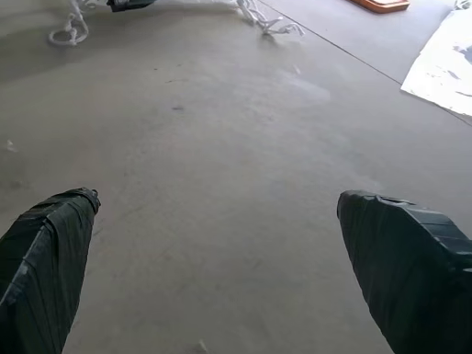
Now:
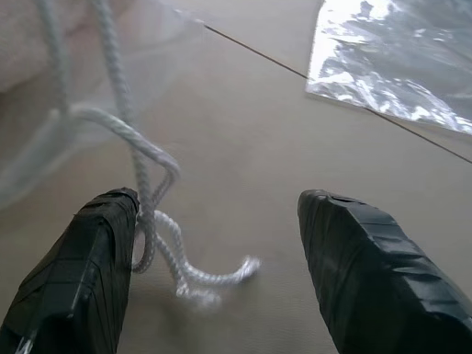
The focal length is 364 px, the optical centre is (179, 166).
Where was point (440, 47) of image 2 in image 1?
out of view
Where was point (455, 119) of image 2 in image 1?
out of view
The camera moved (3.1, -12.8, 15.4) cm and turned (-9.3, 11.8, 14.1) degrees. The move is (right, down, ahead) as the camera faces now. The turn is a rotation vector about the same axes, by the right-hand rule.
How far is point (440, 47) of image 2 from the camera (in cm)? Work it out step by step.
Same point in image 1: out of view, so can't triangulate
Depth ≈ 18.8 cm
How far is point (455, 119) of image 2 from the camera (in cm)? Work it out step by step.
Same point in image 1: out of view, so can't triangulate
Depth ≈ 16.5 cm
